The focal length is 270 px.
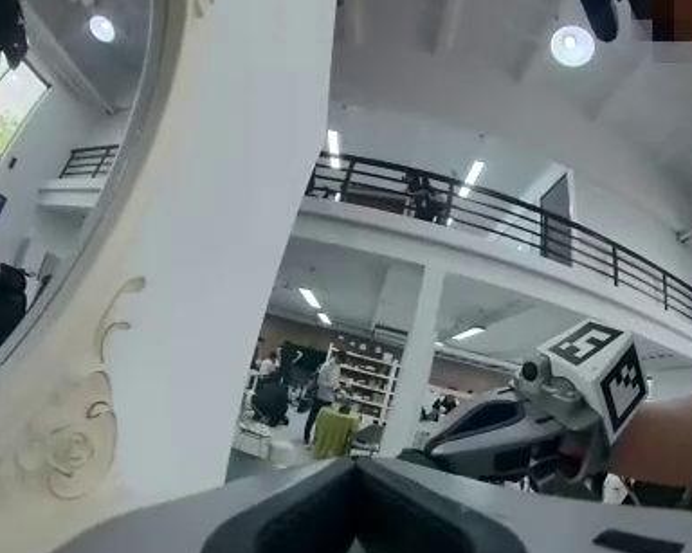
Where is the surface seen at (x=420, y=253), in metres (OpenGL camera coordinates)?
(0.791, 0.261, -2.865)

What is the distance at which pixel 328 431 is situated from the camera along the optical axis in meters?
3.26

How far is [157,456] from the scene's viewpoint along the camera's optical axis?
36.4 cm

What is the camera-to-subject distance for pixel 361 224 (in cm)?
298.0

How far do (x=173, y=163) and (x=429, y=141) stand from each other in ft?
17.08

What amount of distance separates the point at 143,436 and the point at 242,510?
1.457ft

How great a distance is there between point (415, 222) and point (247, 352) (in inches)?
98.66

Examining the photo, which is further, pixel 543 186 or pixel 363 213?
pixel 543 186

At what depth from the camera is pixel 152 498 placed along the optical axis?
33.5 centimetres

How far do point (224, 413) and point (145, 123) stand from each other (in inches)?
27.62

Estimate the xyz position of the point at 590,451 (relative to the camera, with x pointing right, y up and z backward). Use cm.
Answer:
(18.7, -12.3, -13.5)

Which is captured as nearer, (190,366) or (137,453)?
(137,453)

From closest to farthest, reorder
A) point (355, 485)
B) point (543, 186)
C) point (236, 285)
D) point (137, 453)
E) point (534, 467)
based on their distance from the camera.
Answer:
point (355, 485) → point (534, 467) → point (137, 453) → point (236, 285) → point (543, 186)

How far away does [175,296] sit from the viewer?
0.40 m

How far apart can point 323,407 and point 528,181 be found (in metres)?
5.33

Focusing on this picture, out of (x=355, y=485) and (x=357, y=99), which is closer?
(x=355, y=485)

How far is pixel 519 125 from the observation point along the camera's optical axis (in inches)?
144.37

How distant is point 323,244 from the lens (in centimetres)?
307.7

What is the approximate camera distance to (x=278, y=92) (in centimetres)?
59.8

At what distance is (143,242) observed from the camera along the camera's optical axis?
308 mm

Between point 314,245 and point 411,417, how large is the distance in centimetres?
215.5

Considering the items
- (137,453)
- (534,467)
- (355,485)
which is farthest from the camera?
(137,453)

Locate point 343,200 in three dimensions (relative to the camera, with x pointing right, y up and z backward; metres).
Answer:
(-0.033, 0.921, -3.312)
